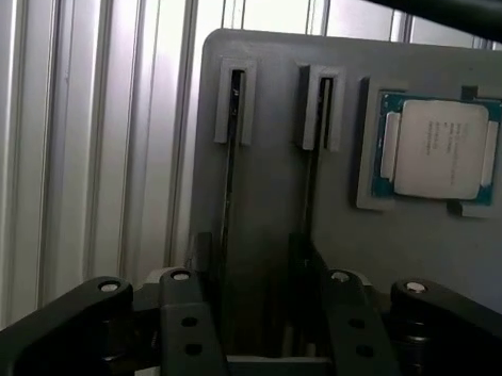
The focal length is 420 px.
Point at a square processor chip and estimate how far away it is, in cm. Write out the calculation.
Pixel: (436, 146)
Edges: (377, 143), (496, 152)
Size in pixels = √((496 - 377)² + (152 - 143)²) = 119 px
Actual size ≈ 5.2 cm
Distance = focal length · actual size / size in pixels = 420 · 5.2 / 119 = 18.4 cm
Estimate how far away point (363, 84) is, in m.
0.19
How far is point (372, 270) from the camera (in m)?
0.20
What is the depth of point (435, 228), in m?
0.20
